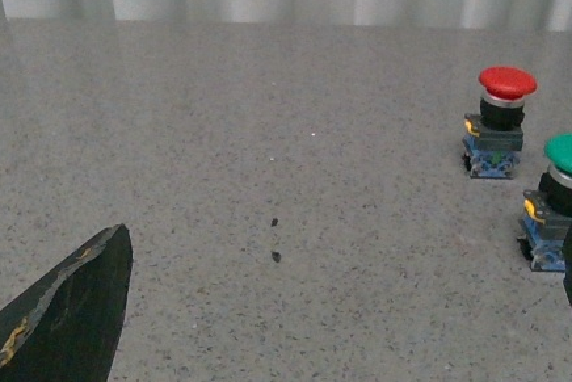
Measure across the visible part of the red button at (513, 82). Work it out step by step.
True size ≈ 3.6 cm
Edge pixels: (480, 82), (535, 82)
Size in pixels = 535 - 480 = 55 px
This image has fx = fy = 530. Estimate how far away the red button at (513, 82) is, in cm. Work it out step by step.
Depth = focal length * true size / size in pixels = 530 * 3.6 / 55 = 34.7 cm
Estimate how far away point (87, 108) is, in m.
0.48
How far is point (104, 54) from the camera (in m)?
0.60
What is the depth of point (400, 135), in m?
0.44
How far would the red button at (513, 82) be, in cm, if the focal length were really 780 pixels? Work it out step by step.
Depth = focal length * true size / size in pixels = 780 * 3.6 / 55 = 51.1 cm
